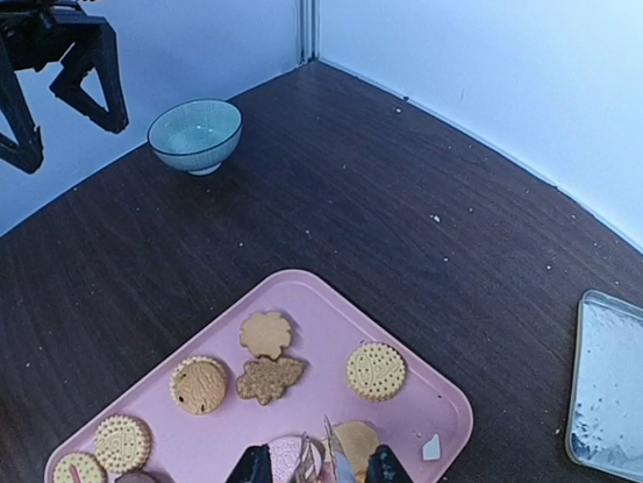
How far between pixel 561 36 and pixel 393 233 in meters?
0.323

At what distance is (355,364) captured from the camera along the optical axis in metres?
0.303

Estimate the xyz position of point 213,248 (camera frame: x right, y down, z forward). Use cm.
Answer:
(-10.9, 0.7, 38.9)

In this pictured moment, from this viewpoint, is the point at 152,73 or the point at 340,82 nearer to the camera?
the point at 152,73

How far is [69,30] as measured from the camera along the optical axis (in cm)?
19.7

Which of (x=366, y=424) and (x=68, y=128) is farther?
(x=68, y=128)

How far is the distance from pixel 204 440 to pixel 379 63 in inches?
23.32

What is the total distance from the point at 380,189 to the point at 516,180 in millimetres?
189

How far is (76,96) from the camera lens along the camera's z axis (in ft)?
0.791

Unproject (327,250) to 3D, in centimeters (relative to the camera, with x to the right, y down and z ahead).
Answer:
(0.6, 0.9, 39.1)

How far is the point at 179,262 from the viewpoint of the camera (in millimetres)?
378

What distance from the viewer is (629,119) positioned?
360 millimetres

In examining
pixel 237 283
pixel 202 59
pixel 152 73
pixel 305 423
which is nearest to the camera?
pixel 305 423

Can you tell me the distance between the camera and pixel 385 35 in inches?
22.23

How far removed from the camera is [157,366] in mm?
308

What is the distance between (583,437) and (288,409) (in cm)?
26.0

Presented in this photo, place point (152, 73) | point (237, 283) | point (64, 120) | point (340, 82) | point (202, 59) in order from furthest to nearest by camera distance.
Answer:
point (340, 82) → point (202, 59) → point (152, 73) → point (64, 120) → point (237, 283)

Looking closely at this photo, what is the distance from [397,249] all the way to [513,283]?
0.127 m

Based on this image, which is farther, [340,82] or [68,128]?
[340,82]

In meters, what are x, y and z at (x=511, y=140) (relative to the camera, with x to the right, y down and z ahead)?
(0.273, -0.146, 0.513)

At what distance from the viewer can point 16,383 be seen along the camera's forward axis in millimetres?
281

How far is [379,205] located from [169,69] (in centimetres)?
36.9

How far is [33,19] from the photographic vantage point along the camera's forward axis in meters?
0.162
